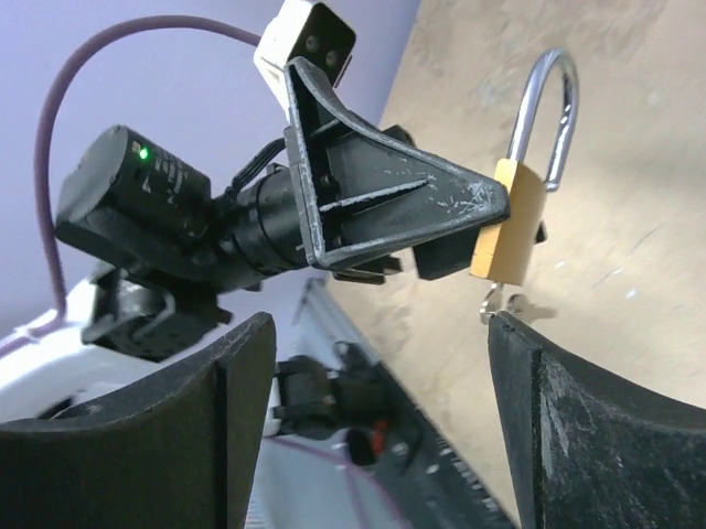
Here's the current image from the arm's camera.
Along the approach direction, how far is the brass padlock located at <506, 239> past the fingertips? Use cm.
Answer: In the gripper's forward direction, the gap from the tips to the brass padlock located at <506, 239> measures 5.4cm.
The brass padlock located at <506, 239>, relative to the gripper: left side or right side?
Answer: Horizontally, the brass padlock located at <506, 239> is offset from the gripper to the right.
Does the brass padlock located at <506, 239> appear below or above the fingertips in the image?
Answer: The brass padlock located at <506, 239> appears above the fingertips in the image.
